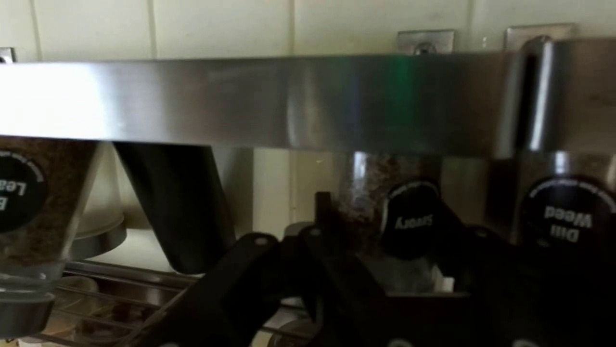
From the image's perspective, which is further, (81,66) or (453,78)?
(81,66)

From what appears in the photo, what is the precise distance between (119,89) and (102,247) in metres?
0.13

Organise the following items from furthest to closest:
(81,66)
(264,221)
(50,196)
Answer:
(264,221)
(50,196)
(81,66)

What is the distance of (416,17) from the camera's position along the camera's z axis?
0.16 metres

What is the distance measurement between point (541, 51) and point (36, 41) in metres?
0.27

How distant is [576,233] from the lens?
0.11m

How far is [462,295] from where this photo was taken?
0.10 m

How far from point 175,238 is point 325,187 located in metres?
0.08

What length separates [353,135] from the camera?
89 millimetres

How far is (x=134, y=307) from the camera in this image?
20.8 centimetres

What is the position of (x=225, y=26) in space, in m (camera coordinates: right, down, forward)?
(-0.044, -0.078, 0.184)

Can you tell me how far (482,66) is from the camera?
78 millimetres

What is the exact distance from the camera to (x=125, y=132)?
0.358 ft

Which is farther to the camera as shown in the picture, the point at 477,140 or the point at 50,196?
the point at 50,196

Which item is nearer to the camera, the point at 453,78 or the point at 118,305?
the point at 453,78

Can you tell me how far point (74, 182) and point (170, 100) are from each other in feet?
0.23

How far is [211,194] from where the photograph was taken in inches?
6.70

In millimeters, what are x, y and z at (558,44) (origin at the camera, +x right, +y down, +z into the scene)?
(53, -28, 75)

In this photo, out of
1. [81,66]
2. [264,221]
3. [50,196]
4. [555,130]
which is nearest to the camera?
[555,130]

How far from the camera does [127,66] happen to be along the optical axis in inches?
4.12

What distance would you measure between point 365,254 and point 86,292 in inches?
7.32

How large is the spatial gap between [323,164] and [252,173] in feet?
0.13

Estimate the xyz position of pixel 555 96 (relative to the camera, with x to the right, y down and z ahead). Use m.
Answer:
(0.053, -0.017, 0.077)
